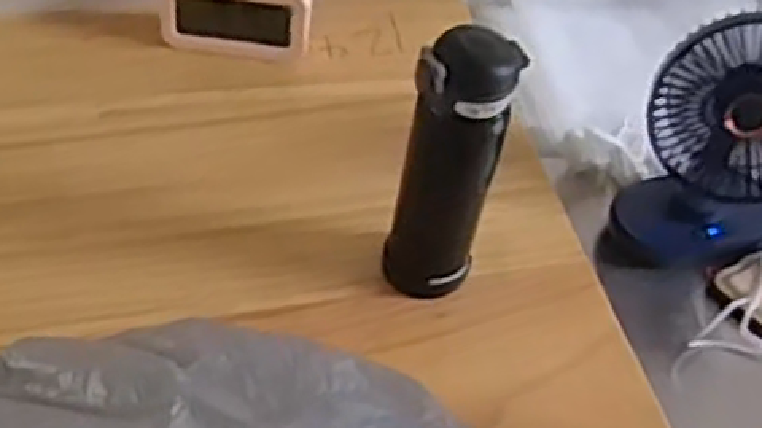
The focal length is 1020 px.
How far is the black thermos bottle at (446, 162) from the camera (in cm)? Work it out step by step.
Opposite edges: (483, 25), (406, 294)
Real size ≈ 20.1 cm
Size in pixels = √((483 − 406)² + (294 − 25)²) = 280 px
Depth = focal length × real size ÷ size in pixels = 1020 × 20.1 ÷ 280 = 73.2 cm
